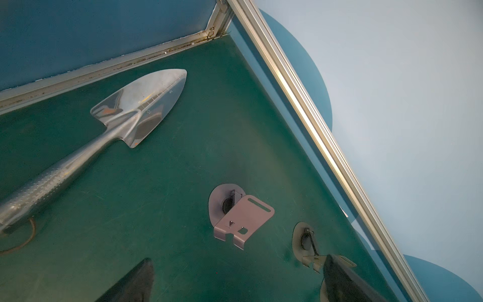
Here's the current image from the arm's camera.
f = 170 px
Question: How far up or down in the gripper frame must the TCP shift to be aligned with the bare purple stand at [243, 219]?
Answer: down: 3.5 inches

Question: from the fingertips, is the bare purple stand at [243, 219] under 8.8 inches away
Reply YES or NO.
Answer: YES

